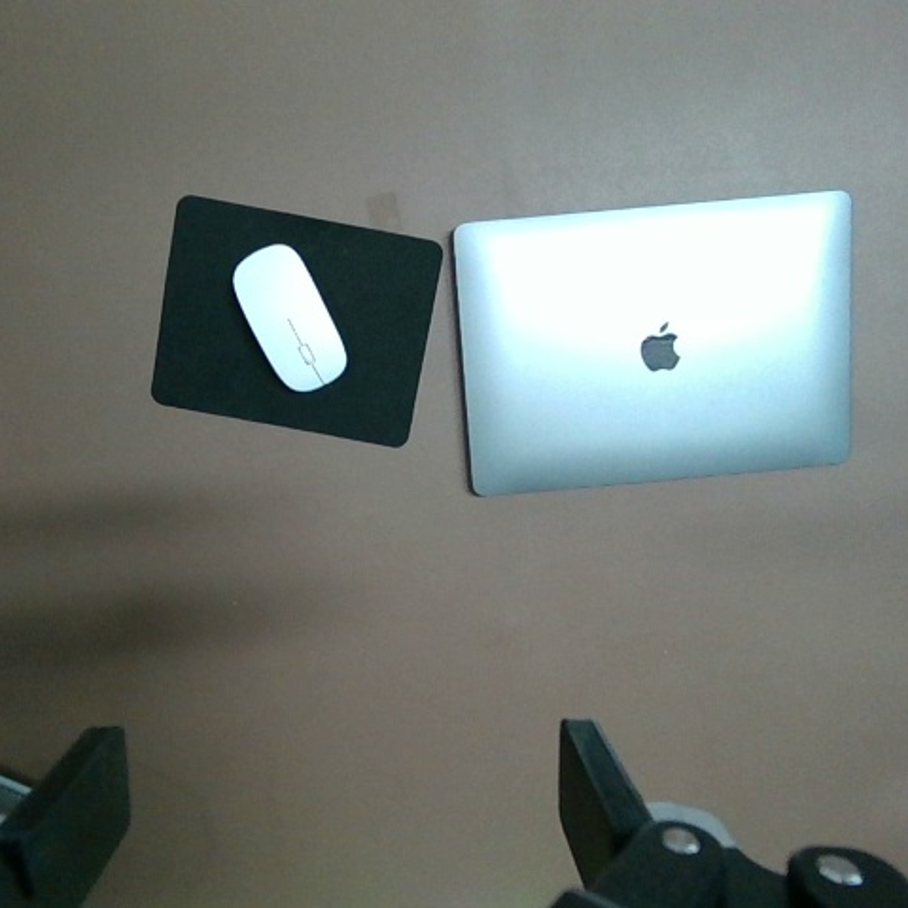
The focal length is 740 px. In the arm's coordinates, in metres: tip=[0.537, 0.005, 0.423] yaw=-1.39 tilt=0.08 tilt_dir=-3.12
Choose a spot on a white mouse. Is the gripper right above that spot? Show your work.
White mouse: at (280, 301)
Where the gripper would land: (388, 449)
Error right in the image ≈ -0.077 m
Error up in the image ≈ 0.116 m
Image right, in the arm's axes = (cos(yaw), sin(yaw)) = (cos(-1.39), sin(-1.39)) = (0.180, -0.984)
Image up, in the arm's axes = (-sin(yaw), cos(yaw)) = (0.984, 0.180)
Move = error right × image right + error up × image up = -0.077 × (0.180, -0.984) + 0.116 × (0.984, 0.180) = (0.100, 0.097) m
New position = tip + move = (0.537, 0.005) + (0.100, 0.097) = (0.637, 0.102) m
Length of the move = √(0.100² + 0.097²) = 0.139 m
Lined up (within 0.02 m)? 0.139 ≥ 0.02, so no
